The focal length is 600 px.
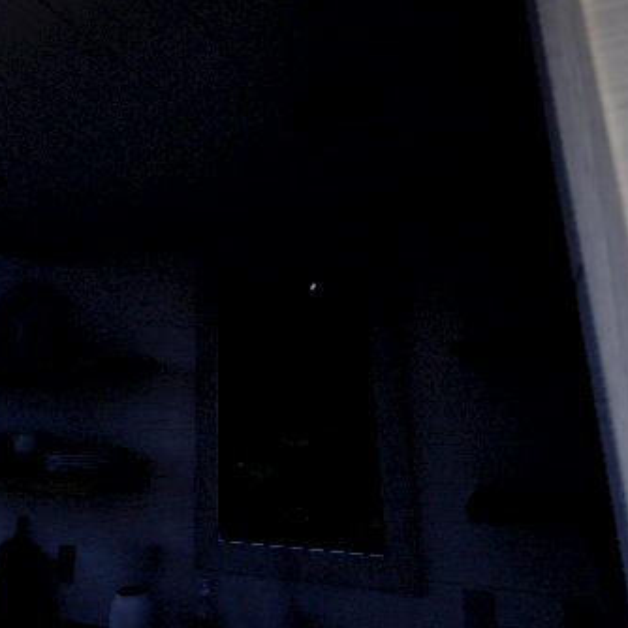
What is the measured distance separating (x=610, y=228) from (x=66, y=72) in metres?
1.17

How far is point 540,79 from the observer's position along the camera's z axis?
46 centimetres

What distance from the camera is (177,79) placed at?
1.24 meters

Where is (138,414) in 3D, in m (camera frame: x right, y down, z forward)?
(-0.74, 0.40, 2.54)

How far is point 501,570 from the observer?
81.9 inches

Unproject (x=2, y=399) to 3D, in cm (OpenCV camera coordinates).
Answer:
(-147, 38, 279)

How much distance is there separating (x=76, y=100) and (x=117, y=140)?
245 millimetres

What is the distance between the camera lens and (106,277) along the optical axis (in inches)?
105

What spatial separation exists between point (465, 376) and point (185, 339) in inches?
43.3

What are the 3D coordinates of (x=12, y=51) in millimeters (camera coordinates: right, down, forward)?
(-610, -528, 1080)

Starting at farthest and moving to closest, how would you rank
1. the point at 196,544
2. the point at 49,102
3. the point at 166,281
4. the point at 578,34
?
the point at 166,281 → the point at 196,544 → the point at 49,102 → the point at 578,34

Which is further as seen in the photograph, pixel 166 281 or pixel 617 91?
pixel 166 281

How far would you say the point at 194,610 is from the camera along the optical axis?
2.24 meters

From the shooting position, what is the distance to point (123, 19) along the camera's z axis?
101 cm

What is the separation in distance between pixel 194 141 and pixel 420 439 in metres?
1.25

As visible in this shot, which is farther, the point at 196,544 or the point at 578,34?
the point at 196,544

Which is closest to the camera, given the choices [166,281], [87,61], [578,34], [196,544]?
[578,34]

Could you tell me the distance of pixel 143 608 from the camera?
7.45 ft

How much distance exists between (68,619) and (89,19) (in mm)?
2401

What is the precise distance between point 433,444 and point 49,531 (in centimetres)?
165

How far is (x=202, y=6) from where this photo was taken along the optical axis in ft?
3.24

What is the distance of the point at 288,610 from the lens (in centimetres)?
228
